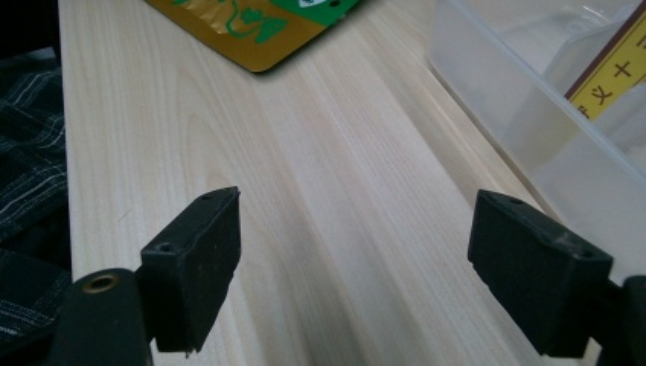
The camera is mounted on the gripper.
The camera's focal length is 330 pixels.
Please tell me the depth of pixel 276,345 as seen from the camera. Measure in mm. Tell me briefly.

Its depth is about 129 mm.

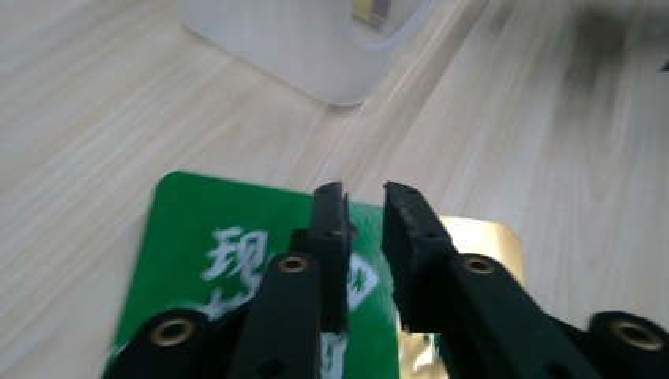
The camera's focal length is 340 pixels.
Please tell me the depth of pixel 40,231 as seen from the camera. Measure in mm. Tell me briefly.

Its depth is about 142 mm.

